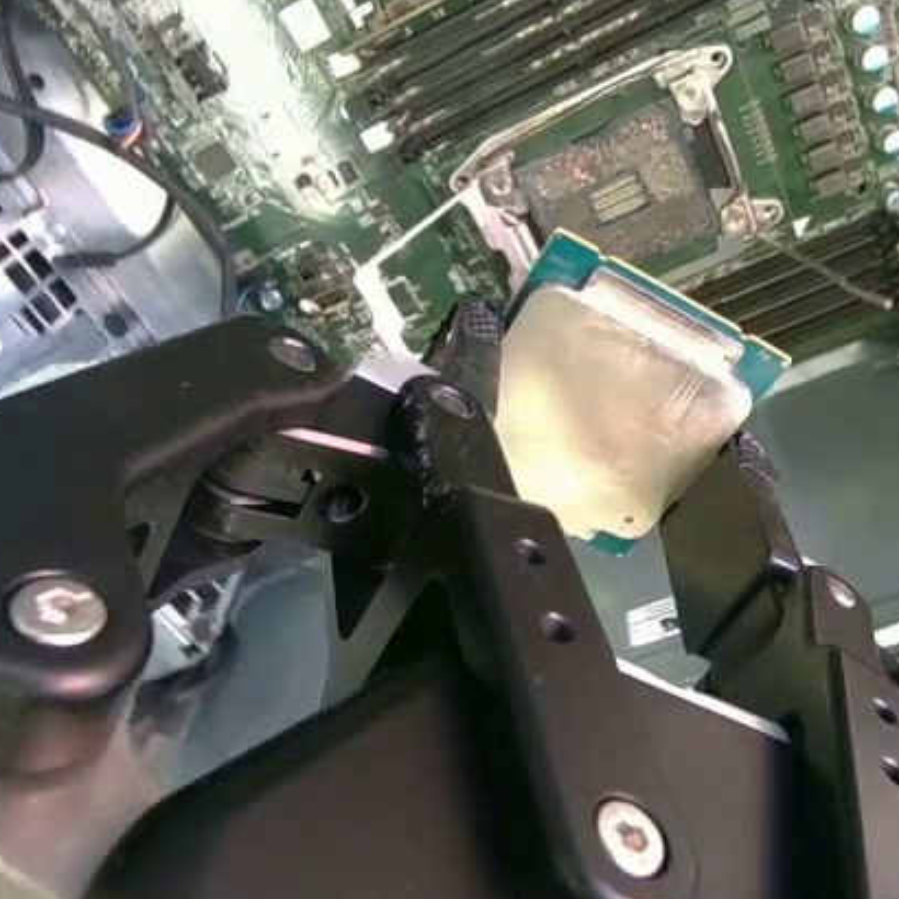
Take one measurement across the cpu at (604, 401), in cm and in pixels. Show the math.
True size ≈ 4.1 cm
Edges: (500, 341), (707, 461)
Size in the image = √((707 − 500)² + (461 − 341)²) = 239 px
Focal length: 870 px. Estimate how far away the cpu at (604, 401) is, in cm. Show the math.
Distance from the camera = focal length × true size / size in the image = 870 × 4.1 / 239 = 14.9 cm
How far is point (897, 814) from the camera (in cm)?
7.9
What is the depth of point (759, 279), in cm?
32.2
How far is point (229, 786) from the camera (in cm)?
5.9
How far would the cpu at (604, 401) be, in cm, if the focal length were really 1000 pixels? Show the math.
Distance from the camera = focal length × true size / size in the image = 1000 × 4.1 / 239 = 17.2 cm
